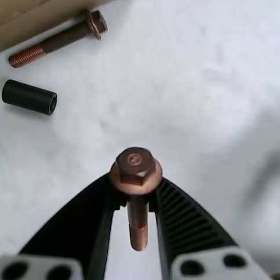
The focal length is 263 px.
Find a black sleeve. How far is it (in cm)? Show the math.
Location: (29, 97)
Opposite edges: (25, 108), (32, 85)
Span in the image = sqrt((32 - 25)^2 + (108 - 85)^2) = 24 px
Real span: about 1.8 cm
Distance = focal length * real span / span in the image = 263 * 1.8 / 24 = 19.7 cm
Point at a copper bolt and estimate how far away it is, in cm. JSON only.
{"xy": [135, 170], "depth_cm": 11.2}
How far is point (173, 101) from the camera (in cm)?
21.3
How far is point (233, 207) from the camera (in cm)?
23.7
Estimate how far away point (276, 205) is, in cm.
23.8
